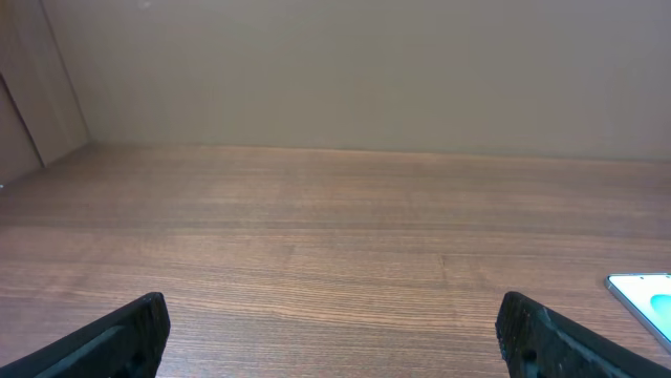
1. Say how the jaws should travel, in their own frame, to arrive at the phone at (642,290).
right: 29.4 cm / down: 15.7 cm / forward: 17.8 cm
